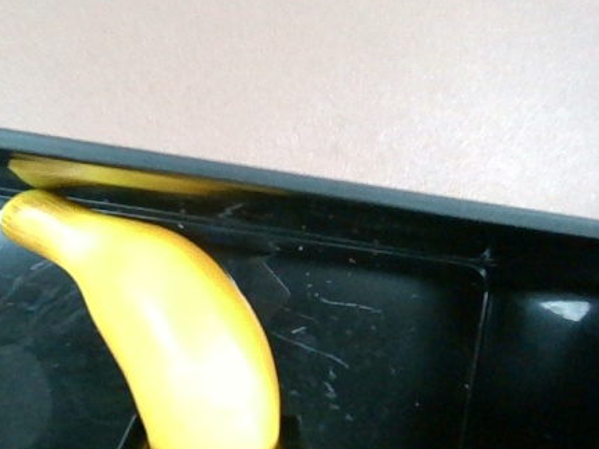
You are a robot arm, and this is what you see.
Along the camera's optical axis, how much farther is the spot at (509, 253) than the spot at (356, 184)? 50 mm
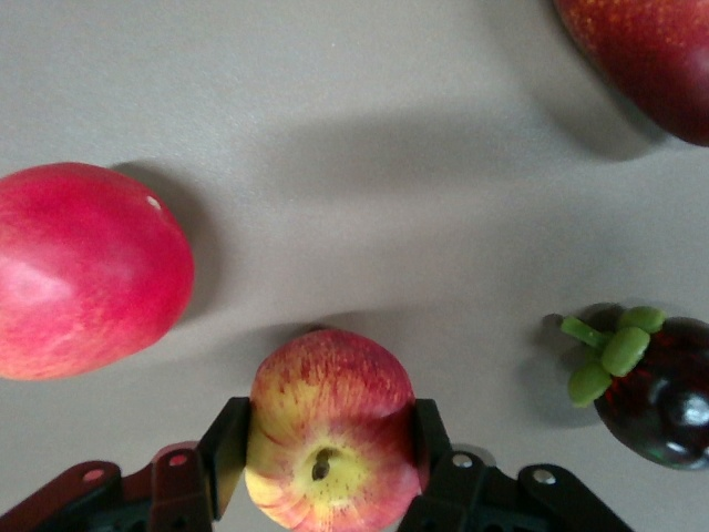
Along the camera's optical axis, how much farther is the spot at (174, 52) than the spot at (553, 487)? 69 mm
